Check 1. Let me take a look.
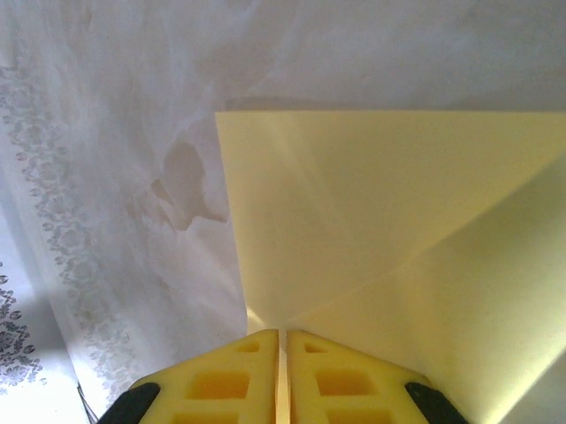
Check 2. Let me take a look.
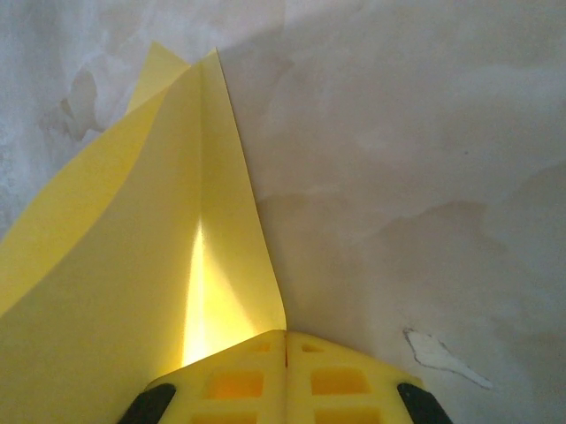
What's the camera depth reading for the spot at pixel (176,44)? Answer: Approximately 101 millimeters.
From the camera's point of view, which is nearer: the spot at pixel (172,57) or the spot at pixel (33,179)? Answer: The spot at pixel (172,57).
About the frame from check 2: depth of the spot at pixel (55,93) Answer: Approximately 164 millimeters.
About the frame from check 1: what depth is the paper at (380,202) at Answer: Approximately 62 millimeters.
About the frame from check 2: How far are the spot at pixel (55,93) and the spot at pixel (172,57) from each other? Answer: Approximately 98 millimeters.
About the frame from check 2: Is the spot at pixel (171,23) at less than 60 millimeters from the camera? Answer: Nope.
